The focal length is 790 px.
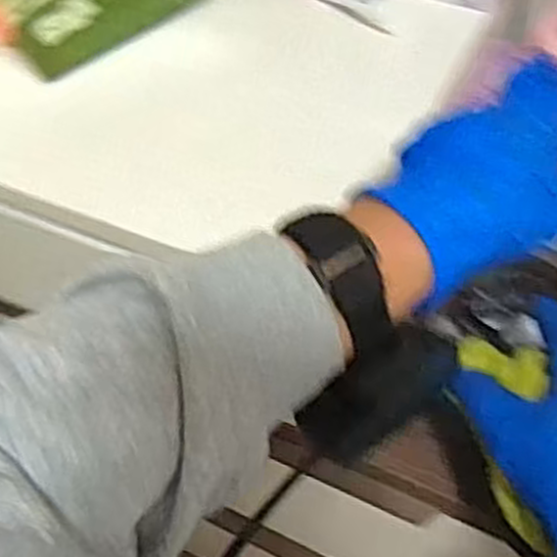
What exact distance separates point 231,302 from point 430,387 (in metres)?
0.10

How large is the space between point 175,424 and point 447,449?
0.908 ft

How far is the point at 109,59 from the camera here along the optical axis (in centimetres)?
55.4

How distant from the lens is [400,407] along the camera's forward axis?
0.33 m

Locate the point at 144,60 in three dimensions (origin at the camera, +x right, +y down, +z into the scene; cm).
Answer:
(-9.7, -15.8, 55.4)

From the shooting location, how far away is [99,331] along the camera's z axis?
10.62 inches

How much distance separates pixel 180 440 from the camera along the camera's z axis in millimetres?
273

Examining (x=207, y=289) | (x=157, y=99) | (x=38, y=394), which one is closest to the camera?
(x=38, y=394)

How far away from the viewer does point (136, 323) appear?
27.5 cm

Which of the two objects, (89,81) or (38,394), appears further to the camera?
(89,81)

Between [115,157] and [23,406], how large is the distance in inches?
11.91

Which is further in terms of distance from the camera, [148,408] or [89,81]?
[89,81]

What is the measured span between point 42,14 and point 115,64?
7.7cm

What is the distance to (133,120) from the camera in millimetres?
530

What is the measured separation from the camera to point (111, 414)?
0.26m

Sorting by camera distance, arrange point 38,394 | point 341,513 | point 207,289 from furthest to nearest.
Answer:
1. point 341,513
2. point 207,289
3. point 38,394

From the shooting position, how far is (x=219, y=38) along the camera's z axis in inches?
22.08

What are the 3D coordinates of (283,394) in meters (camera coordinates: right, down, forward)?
(0.001, 0.043, 0.300)

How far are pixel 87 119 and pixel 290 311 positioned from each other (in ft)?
0.98

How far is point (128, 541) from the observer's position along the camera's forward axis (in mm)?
283

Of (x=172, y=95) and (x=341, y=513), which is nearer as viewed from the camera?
(x=172, y=95)

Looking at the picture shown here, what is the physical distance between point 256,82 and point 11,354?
1.104 feet

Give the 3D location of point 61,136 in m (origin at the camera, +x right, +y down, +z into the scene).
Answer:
(-0.149, -0.097, 0.526)
